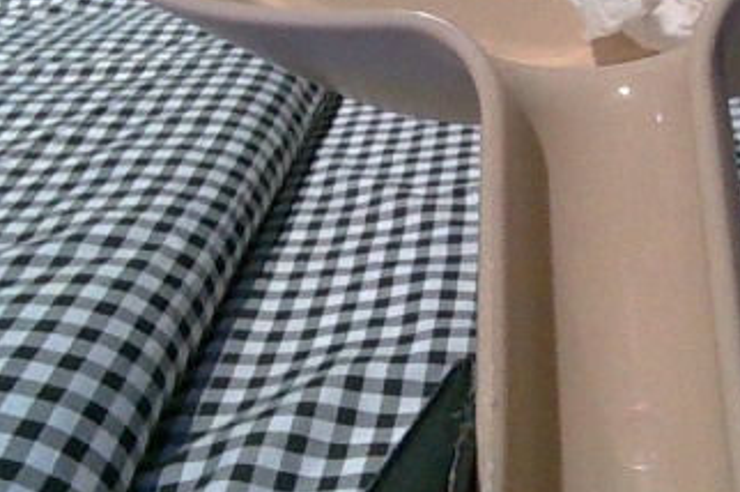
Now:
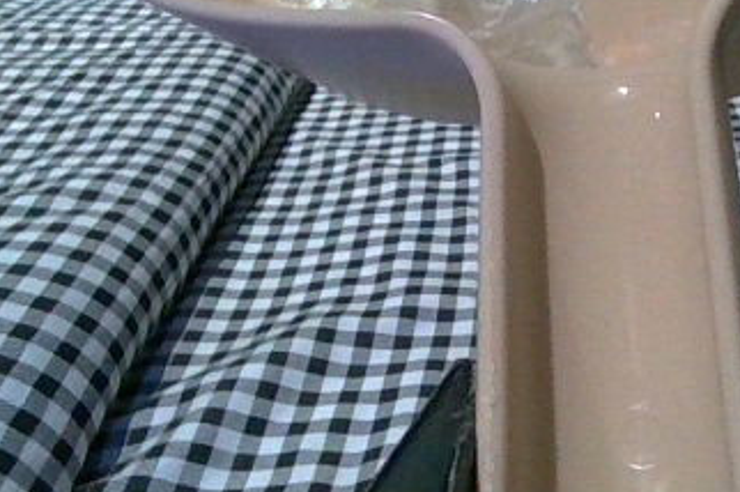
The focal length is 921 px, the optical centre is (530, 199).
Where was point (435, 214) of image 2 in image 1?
[461, 249]
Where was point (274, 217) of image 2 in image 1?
[299, 252]
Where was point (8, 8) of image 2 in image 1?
[28, 36]
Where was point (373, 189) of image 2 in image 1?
[397, 222]
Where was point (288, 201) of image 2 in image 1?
[312, 234]
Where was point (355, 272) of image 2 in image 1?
[381, 313]
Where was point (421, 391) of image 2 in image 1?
hidden
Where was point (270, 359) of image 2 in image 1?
[298, 410]
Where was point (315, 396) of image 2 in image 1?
[345, 448]
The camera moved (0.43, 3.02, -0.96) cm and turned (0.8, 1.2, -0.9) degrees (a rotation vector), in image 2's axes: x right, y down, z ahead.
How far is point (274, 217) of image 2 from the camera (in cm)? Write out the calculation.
Same point in image 1: (299, 252)
Lens distortion: small
Without the rotation = (299, 252) rotated by (-0.8, -1.2, 0.9) degrees = (277, 261)
Shift in y = 261 - 217 = 44 px
Pixels from centre = 261 - 199 = 62 px
Depth = (focal length × move down - pixels from centre × move ahead) / shift = (921 × 3.02 - 62 × (-0.96)) / 44 = (2781.42 - (-59.52)) / 44 = 2840.94 / 44 = 64.6 cm
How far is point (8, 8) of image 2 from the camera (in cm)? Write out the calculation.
Same point in image 1: (28, 36)
Lens distortion: small
Without the rotation = (28, 36) rotated by (-0.8, -1.2, 0.9) degrees = (7, 39)
Shift in y = 39 - 8 = 31 px
Pixels from centre = 39 - 199 = -160 px
Depth = (focal length × move down - pixels from centre × move ahead) / shift = (921 × 3.02 - (-160) × (-0.96)) / 31 = (2781.42 - 153.6) / 31 = 2627.82 / 31 = 84.8 cm
